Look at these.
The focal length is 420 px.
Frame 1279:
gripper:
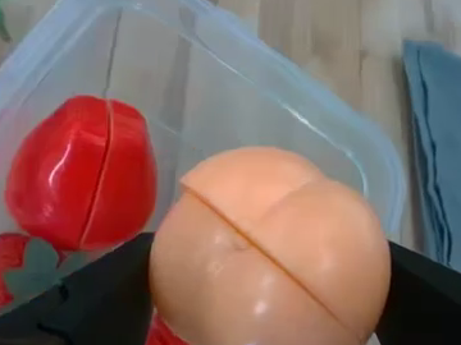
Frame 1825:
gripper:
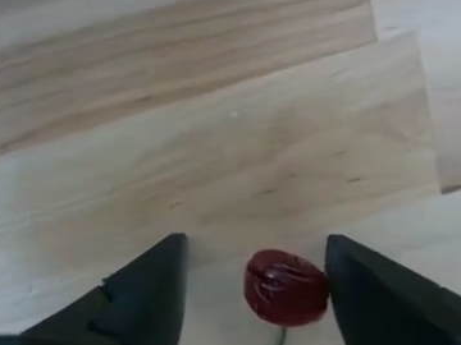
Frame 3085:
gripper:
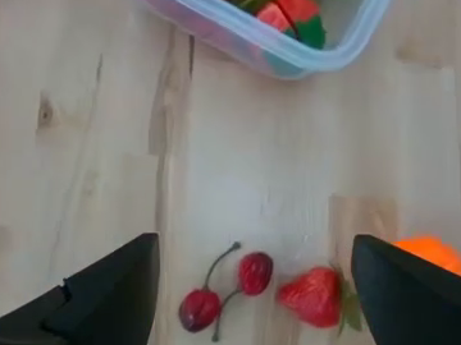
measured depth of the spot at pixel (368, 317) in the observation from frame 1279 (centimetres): 7.9
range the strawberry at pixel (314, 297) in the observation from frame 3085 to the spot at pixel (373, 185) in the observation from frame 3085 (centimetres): 8.4
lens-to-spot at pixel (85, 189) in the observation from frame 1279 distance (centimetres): 14.7
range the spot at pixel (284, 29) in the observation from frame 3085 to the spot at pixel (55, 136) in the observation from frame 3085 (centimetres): 14.2
